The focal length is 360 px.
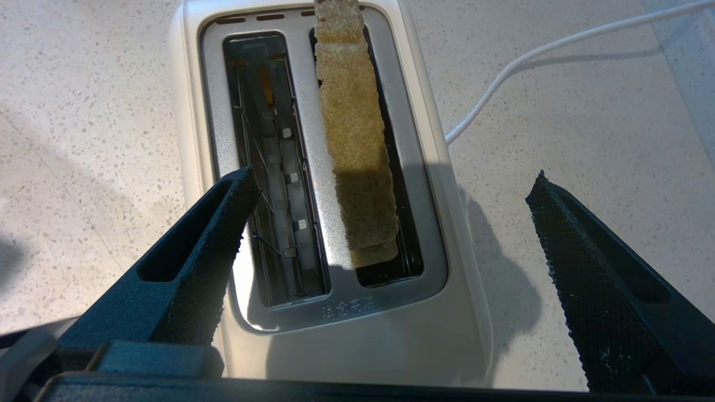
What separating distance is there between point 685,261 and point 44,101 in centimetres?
62.4

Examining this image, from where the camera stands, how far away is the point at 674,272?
357mm

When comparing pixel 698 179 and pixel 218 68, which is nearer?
pixel 218 68

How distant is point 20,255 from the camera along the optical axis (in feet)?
0.926

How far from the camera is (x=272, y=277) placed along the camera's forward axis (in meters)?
0.155

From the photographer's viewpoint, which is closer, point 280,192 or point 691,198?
point 280,192

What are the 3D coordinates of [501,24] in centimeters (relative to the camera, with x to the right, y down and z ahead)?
(15.6, -19.4, 39.0)

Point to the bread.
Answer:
[354, 134]

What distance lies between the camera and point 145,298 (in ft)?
0.226

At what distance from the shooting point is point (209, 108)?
0.163 m

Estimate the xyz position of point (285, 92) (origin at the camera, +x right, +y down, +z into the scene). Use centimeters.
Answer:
(-3.5, -5.3, 17.4)

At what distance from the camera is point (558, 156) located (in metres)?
0.371

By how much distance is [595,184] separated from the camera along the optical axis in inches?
14.50

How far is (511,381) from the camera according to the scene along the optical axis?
31.7 centimetres

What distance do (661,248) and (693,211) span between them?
59 millimetres

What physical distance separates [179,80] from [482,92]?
0.305 meters

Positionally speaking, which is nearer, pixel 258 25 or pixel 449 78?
pixel 258 25

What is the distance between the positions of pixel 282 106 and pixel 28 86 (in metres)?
0.288
